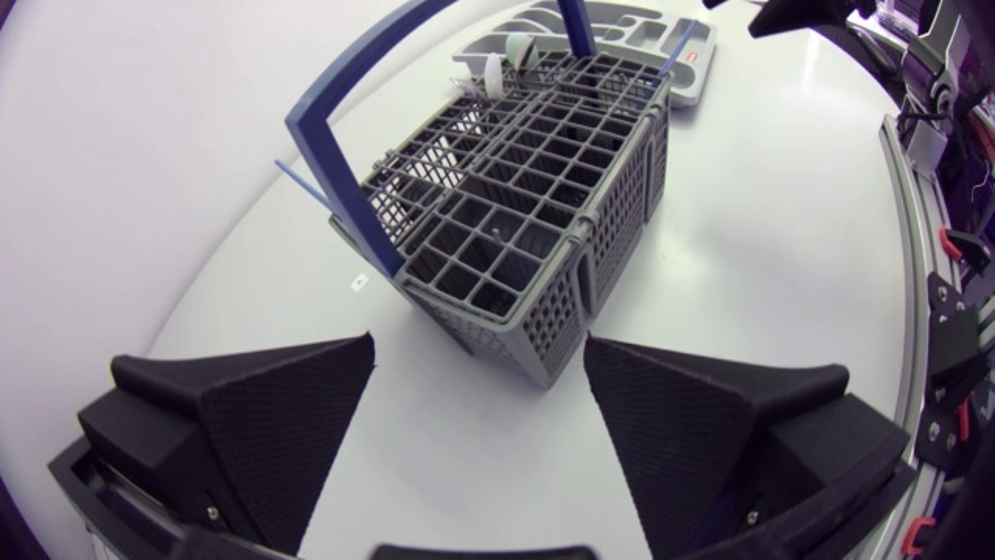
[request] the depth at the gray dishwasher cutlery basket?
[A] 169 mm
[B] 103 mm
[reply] [A]
